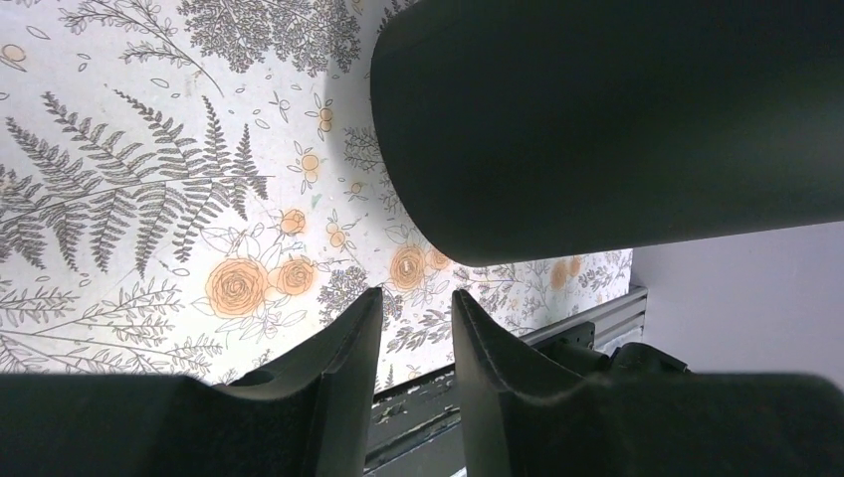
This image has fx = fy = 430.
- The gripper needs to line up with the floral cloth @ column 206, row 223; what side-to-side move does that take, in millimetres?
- Left by 132 mm.
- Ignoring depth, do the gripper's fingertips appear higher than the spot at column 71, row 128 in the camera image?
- No.
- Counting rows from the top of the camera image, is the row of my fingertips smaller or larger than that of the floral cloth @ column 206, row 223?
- Larger.
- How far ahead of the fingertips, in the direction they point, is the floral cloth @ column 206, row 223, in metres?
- Around 0.096 m.
